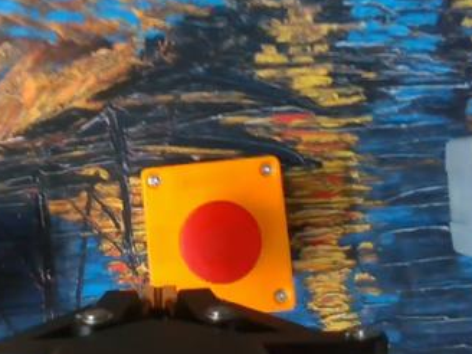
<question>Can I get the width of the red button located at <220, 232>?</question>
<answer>38 millimetres.</answer>
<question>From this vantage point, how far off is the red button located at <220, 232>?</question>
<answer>307 millimetres.</answer>
